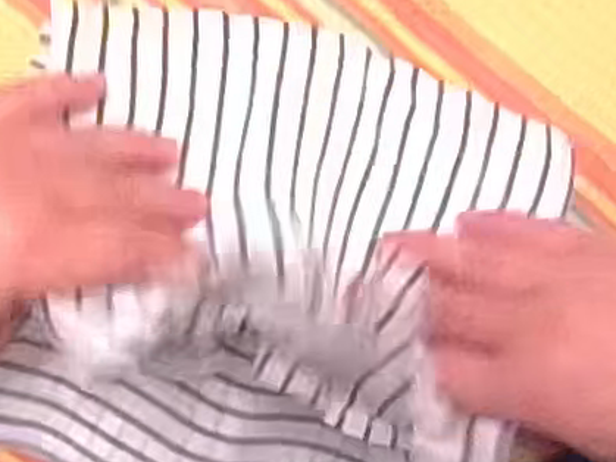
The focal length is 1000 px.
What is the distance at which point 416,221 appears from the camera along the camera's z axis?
0.40 metres

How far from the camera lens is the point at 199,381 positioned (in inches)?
16.70

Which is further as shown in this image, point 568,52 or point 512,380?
point 568,52

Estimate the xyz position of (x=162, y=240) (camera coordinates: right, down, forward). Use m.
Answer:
(-0.047, 0.003, 0.323)

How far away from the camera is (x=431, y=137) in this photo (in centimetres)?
40.7

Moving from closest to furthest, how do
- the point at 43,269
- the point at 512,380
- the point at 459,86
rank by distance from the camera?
the point at 43,269, the point at 512,380, the point at 459,86

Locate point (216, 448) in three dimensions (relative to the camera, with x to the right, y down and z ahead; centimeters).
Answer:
(-3.9, 9.4, 42.8)

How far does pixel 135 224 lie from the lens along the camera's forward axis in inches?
12.61

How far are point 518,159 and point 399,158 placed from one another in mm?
48

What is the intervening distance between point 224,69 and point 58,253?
124 mm

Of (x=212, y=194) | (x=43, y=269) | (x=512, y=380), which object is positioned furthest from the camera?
(x=212, y=194)

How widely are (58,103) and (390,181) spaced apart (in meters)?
0.13

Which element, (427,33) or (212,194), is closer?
(212,194)

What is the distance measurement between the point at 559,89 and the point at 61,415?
0.27m

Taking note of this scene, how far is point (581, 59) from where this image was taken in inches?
17.97

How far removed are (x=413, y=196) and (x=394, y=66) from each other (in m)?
0.06

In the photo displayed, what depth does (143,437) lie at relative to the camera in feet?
1.41

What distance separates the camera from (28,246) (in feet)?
0.96

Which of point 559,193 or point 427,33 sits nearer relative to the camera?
point 559,193

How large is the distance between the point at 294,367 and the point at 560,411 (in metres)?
0.09

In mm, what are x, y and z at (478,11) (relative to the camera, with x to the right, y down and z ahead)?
(75, -96, 448)

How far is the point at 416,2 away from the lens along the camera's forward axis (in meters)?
0.44

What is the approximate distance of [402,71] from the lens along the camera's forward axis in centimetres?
41.7
